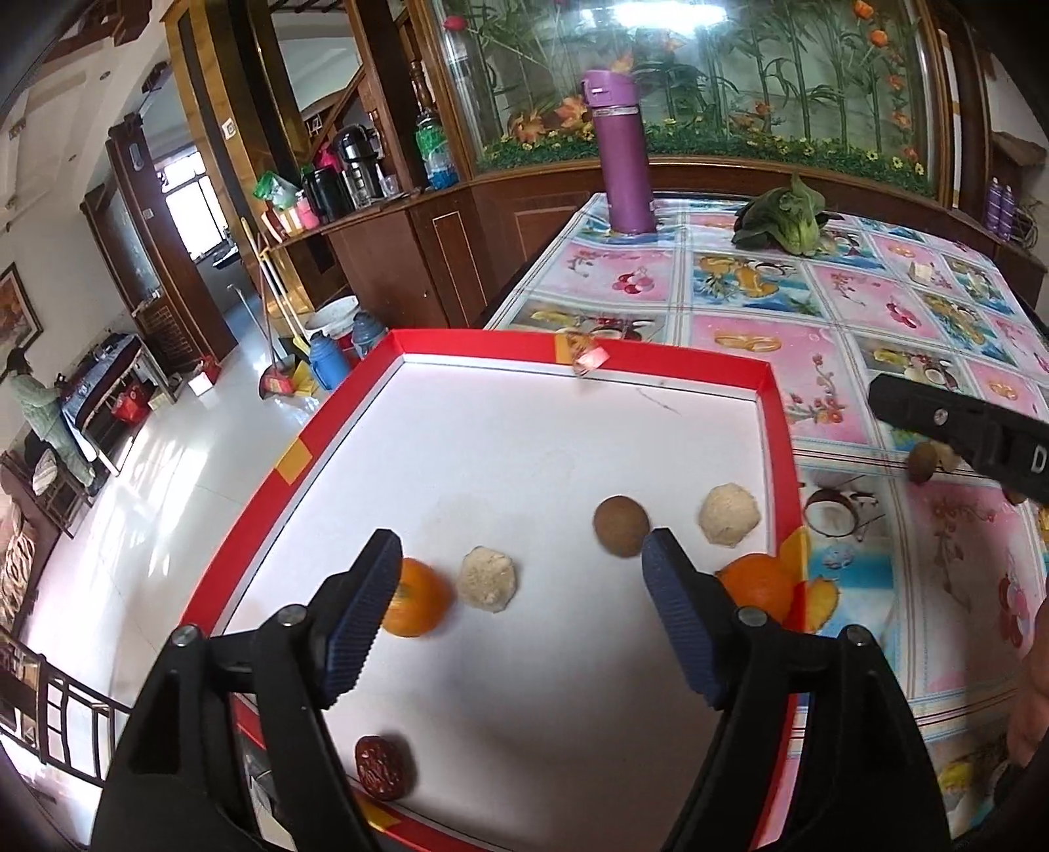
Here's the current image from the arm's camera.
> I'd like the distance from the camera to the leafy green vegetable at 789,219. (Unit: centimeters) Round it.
32 centimeters
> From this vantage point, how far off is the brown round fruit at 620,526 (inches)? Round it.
6 inches
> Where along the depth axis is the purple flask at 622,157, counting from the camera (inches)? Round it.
15 inches
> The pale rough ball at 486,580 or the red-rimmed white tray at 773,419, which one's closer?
the pale rough ball
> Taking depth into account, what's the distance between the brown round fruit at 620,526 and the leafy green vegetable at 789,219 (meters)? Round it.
0.41 meters
